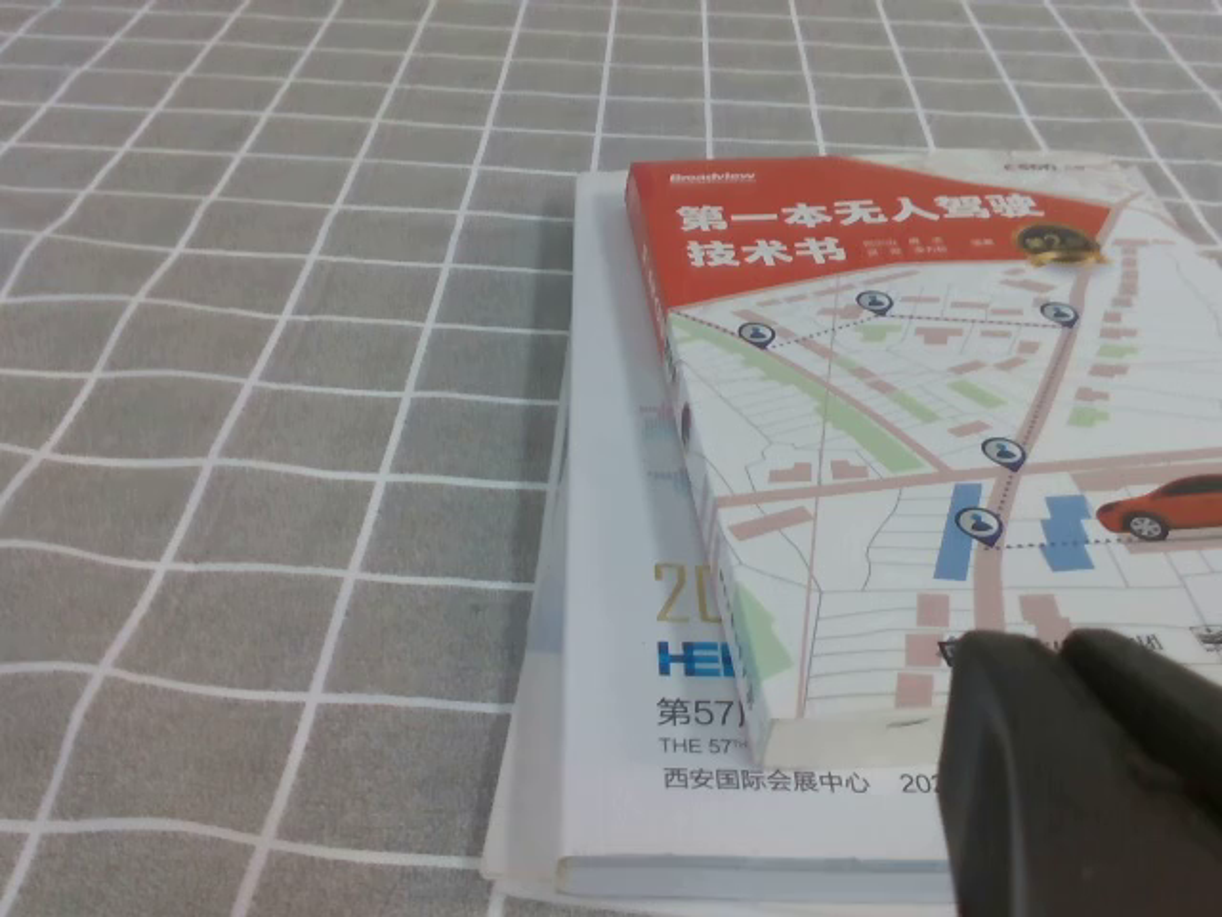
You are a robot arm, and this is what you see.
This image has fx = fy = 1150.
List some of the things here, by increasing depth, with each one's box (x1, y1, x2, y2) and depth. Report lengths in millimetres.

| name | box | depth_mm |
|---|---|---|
| white book | [510, 174, 951, 906] | 230 |
| white book | [628, 151, 1222, 768] | 302 |

